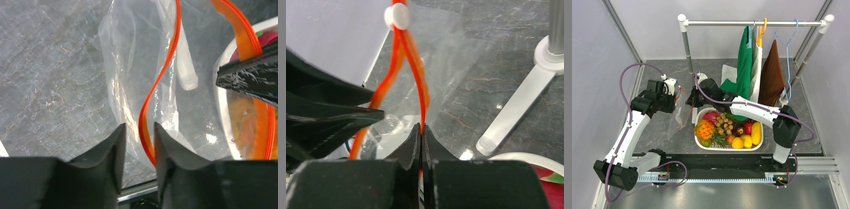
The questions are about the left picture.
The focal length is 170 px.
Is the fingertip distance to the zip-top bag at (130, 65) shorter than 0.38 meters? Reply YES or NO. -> YES
